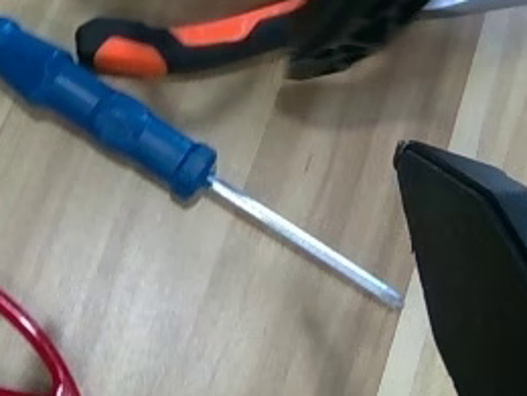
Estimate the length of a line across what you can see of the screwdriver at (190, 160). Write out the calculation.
True size: about 1.8 cm
Opposite edges: (171, 191), (202, 143)
Size in pixels = sqrt((202 - 171)^2 + (191 - 143)^2) = 57 px
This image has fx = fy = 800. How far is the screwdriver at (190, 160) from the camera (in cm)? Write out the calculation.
Distance = focal length * true size / size in pixels = 800 * 1.8 / 57 = 25.3 cm
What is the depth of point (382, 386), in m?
0.235
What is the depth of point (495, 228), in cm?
9.9
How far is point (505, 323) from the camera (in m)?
0.095
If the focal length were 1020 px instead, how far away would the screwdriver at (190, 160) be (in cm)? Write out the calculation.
Distance = focal length * true size / size in pixels = 1020 * 1.8 / 57 = 32.2 cm
